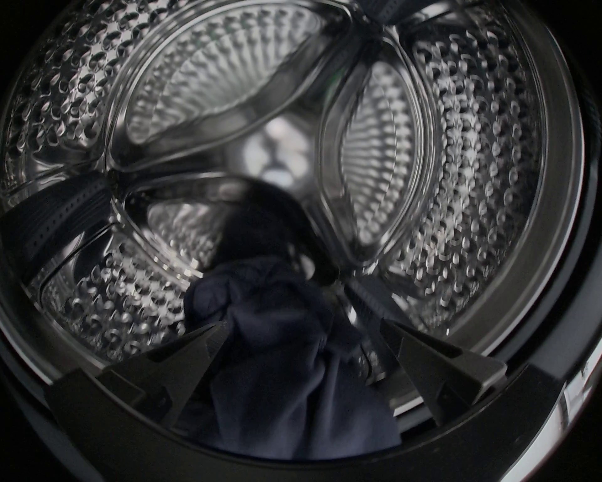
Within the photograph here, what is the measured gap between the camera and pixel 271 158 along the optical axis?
0.544ft

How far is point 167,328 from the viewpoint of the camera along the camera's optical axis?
15.9cm

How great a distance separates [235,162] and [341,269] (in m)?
0.24

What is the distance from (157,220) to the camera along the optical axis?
0.18 m

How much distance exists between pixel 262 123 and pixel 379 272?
11.56 inches

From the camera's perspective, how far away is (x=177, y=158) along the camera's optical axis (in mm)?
148

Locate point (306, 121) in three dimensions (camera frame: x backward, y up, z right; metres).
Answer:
(-0.148, 0.125, 0.006)

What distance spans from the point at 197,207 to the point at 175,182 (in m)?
0.04

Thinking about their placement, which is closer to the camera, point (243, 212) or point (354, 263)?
point (243, 212)

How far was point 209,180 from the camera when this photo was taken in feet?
0.55

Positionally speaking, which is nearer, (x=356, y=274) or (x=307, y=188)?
(x=307, y=188)

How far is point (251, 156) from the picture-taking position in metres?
0.16

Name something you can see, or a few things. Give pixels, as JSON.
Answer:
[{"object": "dark blue garment", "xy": [283, 377]}, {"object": "washing machine drum", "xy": [489, 157]}]

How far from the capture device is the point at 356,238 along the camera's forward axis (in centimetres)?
27.1

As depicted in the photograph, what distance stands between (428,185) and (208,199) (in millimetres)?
335

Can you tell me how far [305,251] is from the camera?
258 mm

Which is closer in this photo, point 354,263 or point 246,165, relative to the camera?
point 246,165

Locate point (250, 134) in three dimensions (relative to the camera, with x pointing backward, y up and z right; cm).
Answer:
(-14.8, 11.1, -5.2)
